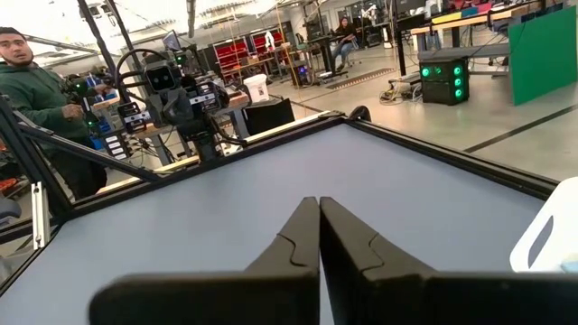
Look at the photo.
Measure the straight-line distance from point (x=396, y=49) to point (x=433, y=259). Report lengths in cm. 427 cm
I'm trying to figure out if point (x=320, y=23) or point (x=189, y=197) is closer to the camera. Which? Point (x=189, y=197)
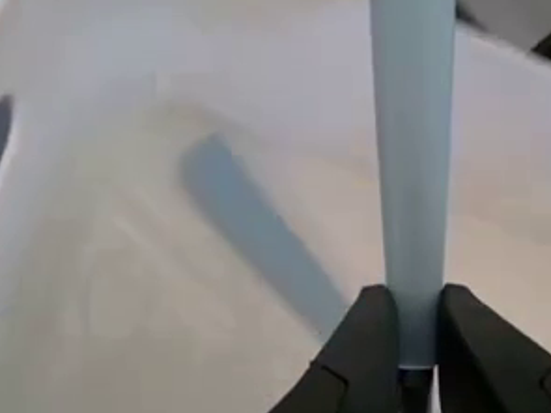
Measure the straight-line distance from point (x=262, y=337) to the smooth white plastic bin at pixel (x=221, y=242). Report lengths in cm. 3 cm
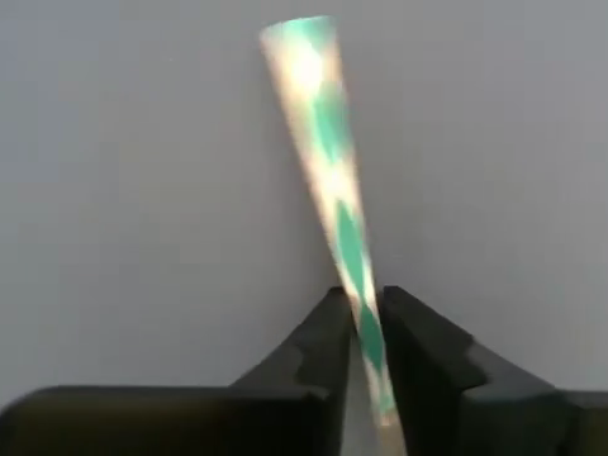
Measure the straight-line distance from point (x=538, y=22) to the slim shiny silver spoon at pixel (x=328, y=152). Report lengths in cm. 6 cm
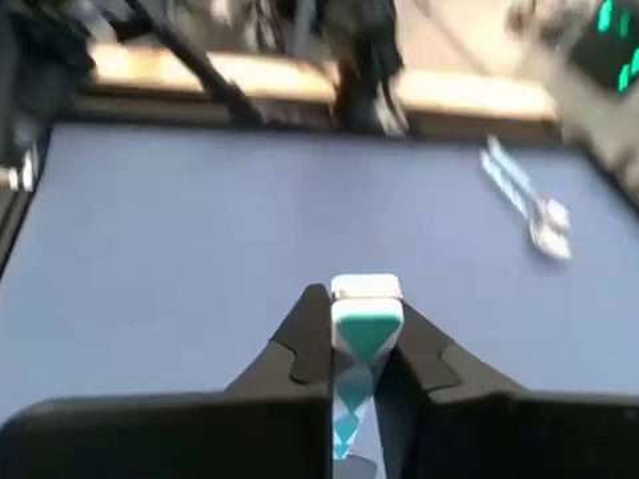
Measure the straight-line distance from point (x=232, y=373) to the silver spoon at pixel (x=550, y=238). Report lengths in cm. 38 cm
